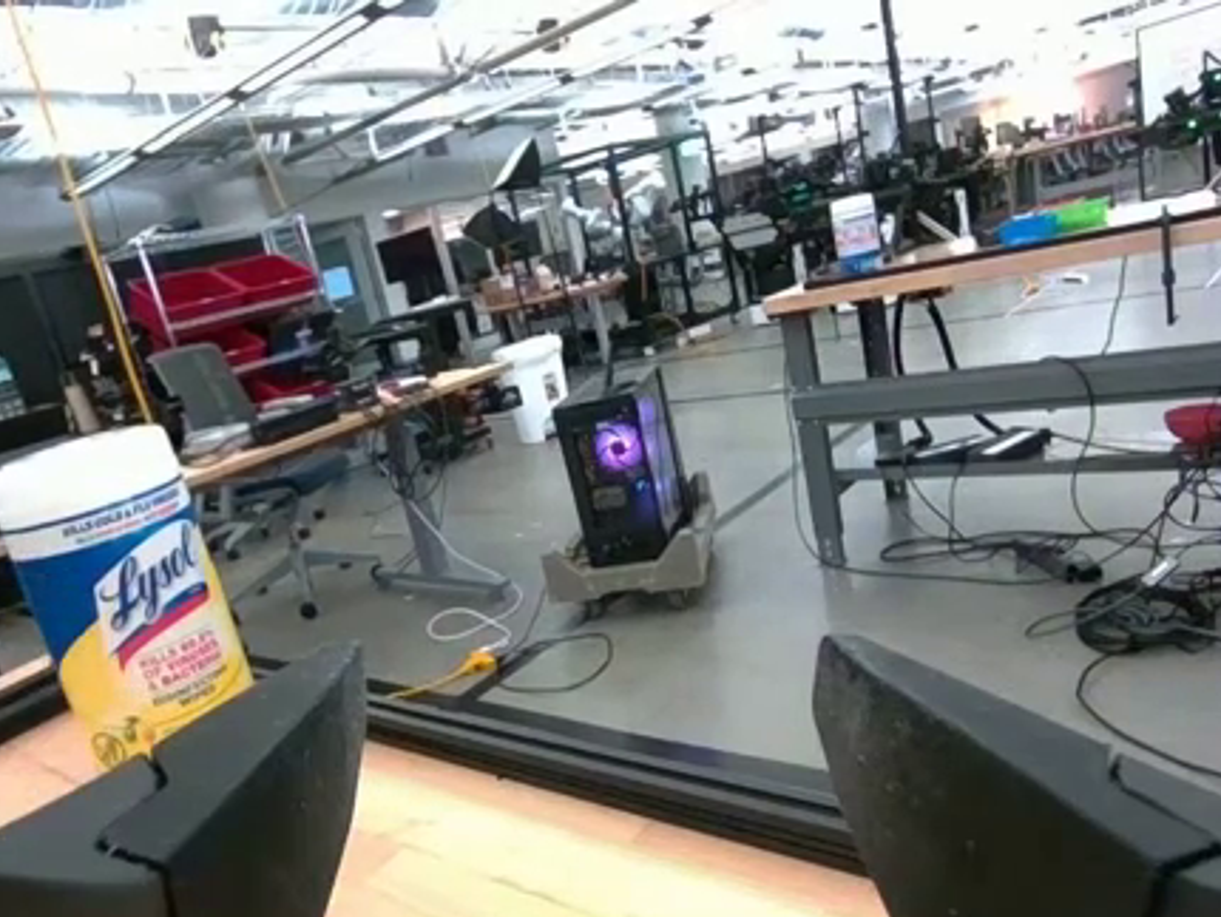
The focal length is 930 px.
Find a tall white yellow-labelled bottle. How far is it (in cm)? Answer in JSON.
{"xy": [92, 506], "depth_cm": 50.3}
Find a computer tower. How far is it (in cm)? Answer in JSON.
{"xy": [617, 438], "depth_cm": 250.9}
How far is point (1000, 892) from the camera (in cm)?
7.3
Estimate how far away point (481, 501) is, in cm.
410.2
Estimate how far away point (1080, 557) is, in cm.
227.3
